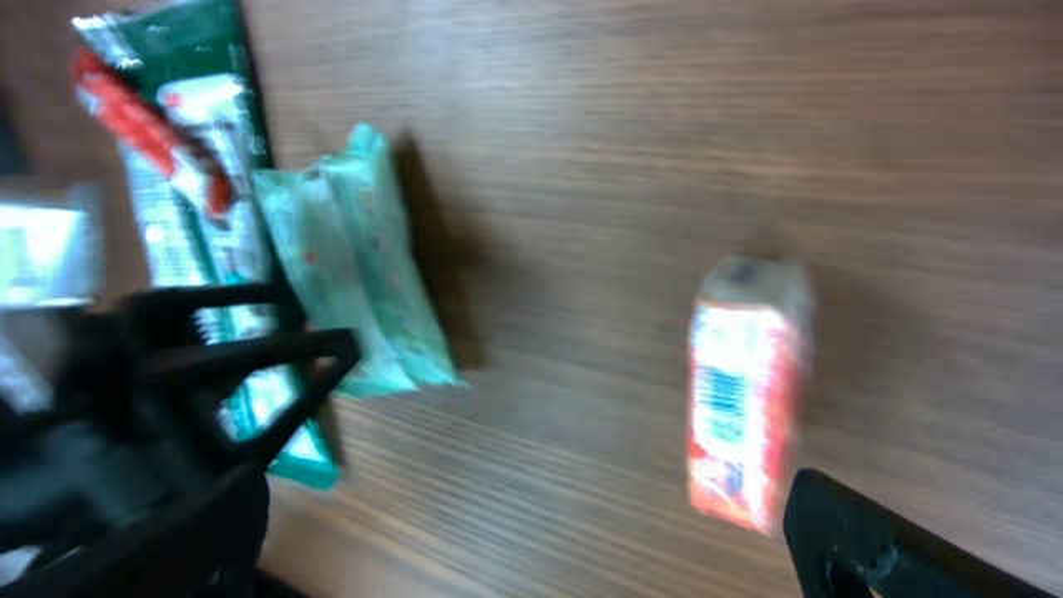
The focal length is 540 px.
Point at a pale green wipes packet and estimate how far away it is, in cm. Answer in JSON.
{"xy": [334, 210], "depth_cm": 25.0}
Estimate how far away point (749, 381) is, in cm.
15.1
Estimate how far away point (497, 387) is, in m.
0.27
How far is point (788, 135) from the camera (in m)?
0.17
